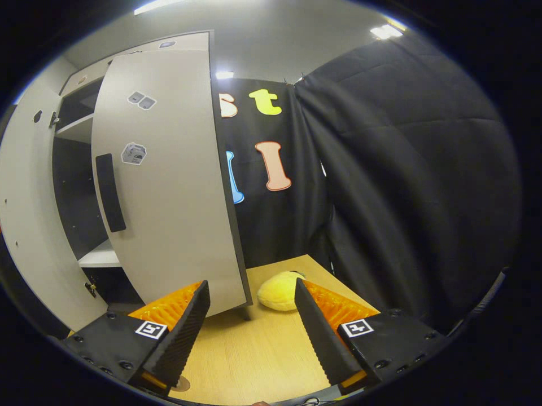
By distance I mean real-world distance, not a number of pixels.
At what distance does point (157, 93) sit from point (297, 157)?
0.889 m

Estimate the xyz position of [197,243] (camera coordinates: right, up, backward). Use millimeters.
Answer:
(-148, -95, -337)

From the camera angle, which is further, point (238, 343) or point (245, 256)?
point (245, 256)

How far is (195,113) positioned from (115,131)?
0.165m

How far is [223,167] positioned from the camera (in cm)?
34.2

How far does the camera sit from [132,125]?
23.2 centimetres

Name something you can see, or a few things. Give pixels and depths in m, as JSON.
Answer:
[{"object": "cabinet shelf", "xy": [101, 256], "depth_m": 0.303}]

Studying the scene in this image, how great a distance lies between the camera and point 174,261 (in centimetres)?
31.5

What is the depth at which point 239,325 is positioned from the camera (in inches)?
17.58

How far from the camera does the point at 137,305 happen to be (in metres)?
0.336

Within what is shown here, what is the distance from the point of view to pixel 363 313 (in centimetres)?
8.1

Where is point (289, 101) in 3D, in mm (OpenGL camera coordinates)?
(157, 825, -1109)

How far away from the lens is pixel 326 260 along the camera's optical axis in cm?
106.4

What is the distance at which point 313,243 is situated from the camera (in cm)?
105.2

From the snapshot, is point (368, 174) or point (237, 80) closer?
point (368, 174)

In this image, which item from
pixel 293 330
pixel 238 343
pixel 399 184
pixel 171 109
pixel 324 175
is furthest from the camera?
pixel 324 175

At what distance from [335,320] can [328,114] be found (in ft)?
3.608

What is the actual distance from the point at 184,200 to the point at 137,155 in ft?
0.450
